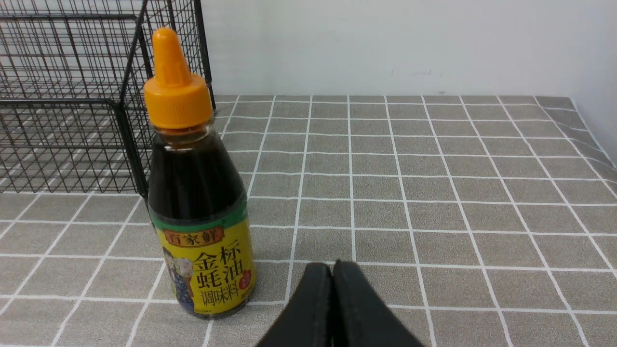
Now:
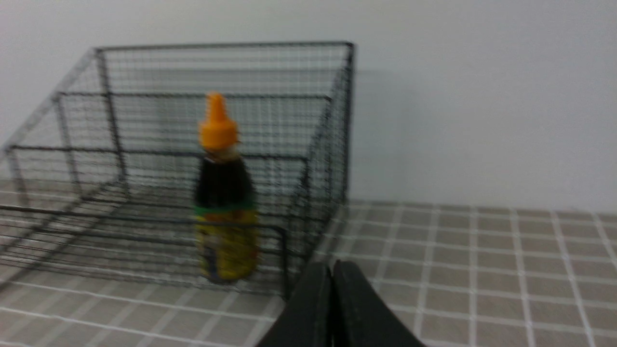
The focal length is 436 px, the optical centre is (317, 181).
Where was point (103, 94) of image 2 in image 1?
out of view
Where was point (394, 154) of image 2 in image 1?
[261, 39]
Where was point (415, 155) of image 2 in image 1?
[284, 39]
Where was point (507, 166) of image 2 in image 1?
[379, 49]
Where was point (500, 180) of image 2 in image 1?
[372, 65]
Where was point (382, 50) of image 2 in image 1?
out of view
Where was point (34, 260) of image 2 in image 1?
out of view
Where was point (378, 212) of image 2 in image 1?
[248, 107]
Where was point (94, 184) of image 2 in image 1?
out of view
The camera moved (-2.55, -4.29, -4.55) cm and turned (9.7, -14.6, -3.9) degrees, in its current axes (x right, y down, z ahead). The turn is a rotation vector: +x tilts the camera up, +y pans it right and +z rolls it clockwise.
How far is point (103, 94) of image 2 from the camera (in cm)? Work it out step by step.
Match in image 1: out of view, so can't triangulate
Depth ~ 63.9 cm
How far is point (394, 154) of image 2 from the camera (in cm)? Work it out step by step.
Match in image 1: (261, 39)
Lens distortion: small
Corrected for the turn = (261, 39) rotated by (-9.7, 14.6, 3.9) degrees = (380, 118)
Disparity in y = 118 - 154 = -36 px
Pixels from centre = 118 - 181 = -63 px
Depth = (focal length * move down - pixels from centre * move ahead) / disparity = (436 * (-4.29) - (-63) * (-4.55)) / (-36) = (-1870.44 - 286.65) / (-36) = -2157.09 / (-36) = 59.9 cm
